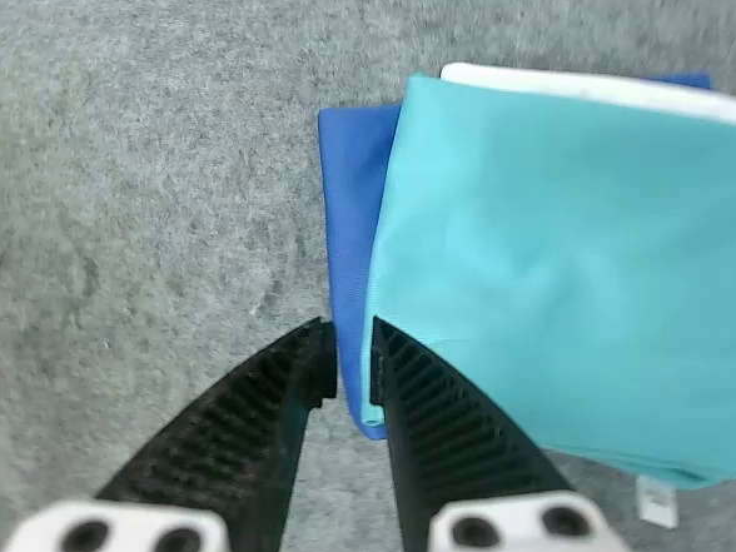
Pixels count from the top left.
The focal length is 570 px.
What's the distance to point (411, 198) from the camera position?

Looks like 23.2 centimetres.

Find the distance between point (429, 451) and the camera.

9.5 centimetres.

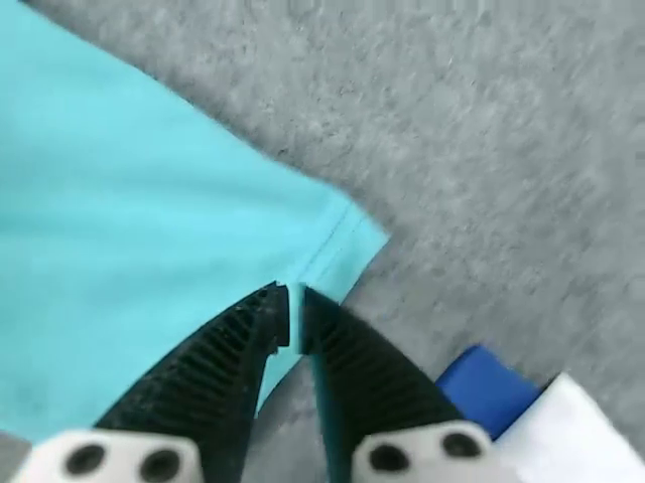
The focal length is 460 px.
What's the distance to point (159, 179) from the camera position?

Looks like 18.1 centimetres.

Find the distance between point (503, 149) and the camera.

20.7 centimetres.

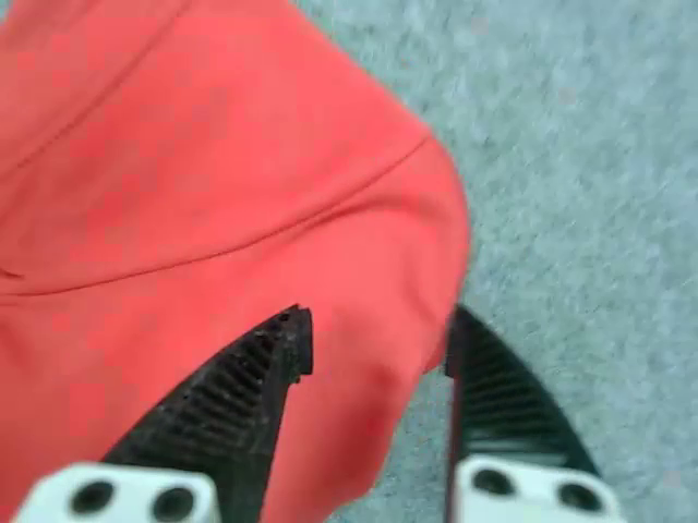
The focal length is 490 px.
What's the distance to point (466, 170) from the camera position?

Looks like 18.4 centimetres.

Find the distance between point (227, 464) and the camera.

8.4 centimetres.

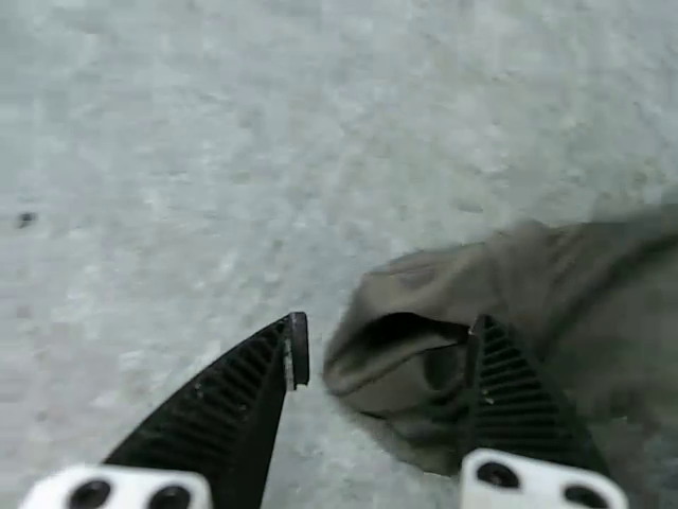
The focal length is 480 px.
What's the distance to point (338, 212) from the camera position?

Looks like 17.6 centimetres.

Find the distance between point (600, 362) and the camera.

17.2 centimetres.

